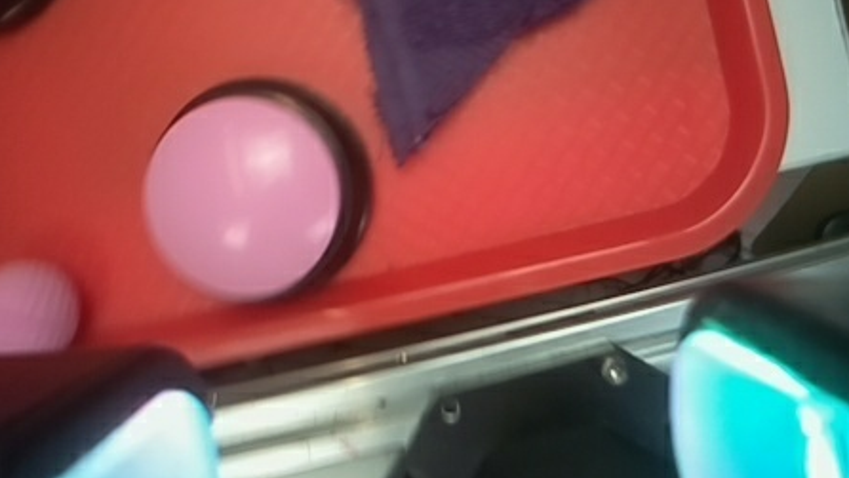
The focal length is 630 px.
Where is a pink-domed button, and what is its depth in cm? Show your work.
Pixel: (256, 187)
Edges: (145, 191), (368, 191)
Size in the image = 368 - 145 = 223 px
Real size: about 7.9 cm
Depth = focal length * real size / size in the image = 630 * 7.9 / 223 = 22.3 cm
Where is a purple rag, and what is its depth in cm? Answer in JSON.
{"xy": [450, 0], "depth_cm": 23.8}
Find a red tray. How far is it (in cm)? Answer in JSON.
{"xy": [619, 143], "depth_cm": 24.8}
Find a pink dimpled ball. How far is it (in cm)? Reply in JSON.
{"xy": [21, 311], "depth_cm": 22.4}
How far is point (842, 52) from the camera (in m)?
0.25
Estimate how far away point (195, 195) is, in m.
0.22
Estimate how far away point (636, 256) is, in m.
0.24
